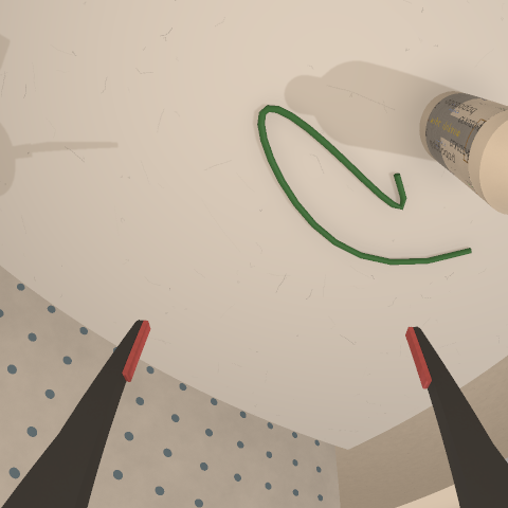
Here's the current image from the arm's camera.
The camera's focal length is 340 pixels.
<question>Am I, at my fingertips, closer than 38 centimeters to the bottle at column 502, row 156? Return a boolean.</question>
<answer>True</answer>
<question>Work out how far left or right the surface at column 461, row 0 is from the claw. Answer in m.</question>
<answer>0.150 meters to the right.</answer>
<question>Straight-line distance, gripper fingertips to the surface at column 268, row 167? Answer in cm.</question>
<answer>20.3 centimeters.</answer>
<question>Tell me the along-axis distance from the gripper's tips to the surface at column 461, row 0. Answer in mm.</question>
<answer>205 millimeters.</answer>
